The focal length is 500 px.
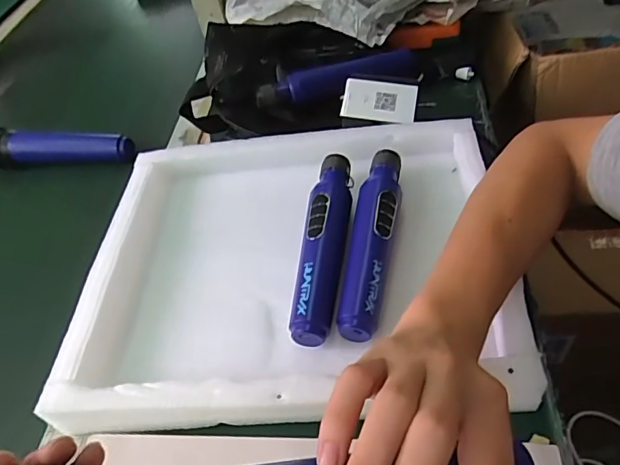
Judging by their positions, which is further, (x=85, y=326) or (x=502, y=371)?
(x=85, y=326)

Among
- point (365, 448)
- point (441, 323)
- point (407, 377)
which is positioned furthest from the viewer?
point (441, 323)

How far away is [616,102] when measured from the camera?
645mm

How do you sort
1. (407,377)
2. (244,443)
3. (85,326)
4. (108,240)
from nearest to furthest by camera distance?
(407,377) < (244,443) < (85,326) < (108,240)

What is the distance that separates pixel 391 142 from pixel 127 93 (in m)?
0.773

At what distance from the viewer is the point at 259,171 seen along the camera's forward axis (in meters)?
0.534

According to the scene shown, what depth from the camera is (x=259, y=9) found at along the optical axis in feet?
2.192

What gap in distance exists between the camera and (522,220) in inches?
14.14

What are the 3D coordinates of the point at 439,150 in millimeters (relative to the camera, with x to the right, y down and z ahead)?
(133, -84, 502)

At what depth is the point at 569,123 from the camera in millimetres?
398

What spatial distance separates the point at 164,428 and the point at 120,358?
0.062 metres

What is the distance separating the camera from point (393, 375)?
218 mm

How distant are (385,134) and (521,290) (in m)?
0.225

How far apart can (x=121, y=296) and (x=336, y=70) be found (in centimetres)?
33.2

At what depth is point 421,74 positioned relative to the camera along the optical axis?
618mm

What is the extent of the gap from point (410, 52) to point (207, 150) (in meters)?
0.289

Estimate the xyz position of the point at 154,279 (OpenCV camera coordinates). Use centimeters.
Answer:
(-13.6, 4.2, 44.8)

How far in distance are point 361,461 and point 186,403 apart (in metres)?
0.191

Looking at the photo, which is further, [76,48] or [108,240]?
[76,48]

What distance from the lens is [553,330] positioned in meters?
0.625

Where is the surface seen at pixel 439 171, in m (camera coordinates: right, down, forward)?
(0.133, -0.063, 0.500)

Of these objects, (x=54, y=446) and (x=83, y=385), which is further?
(x=83, y=385)

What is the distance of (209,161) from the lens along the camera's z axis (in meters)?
0.532
